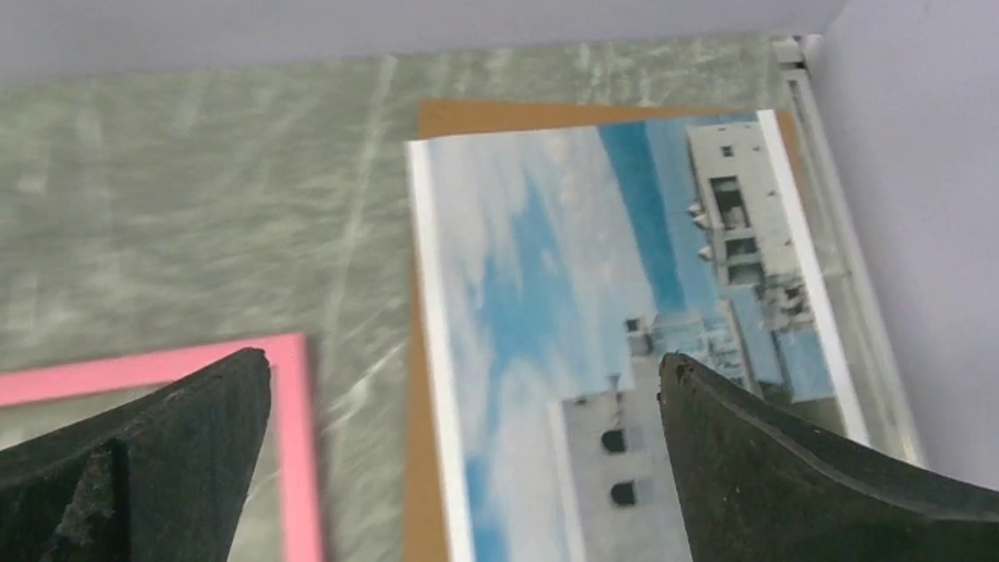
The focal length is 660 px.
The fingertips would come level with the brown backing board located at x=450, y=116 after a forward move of 36cm.
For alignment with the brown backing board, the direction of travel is left.
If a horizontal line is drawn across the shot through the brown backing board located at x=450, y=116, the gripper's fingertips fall below it.
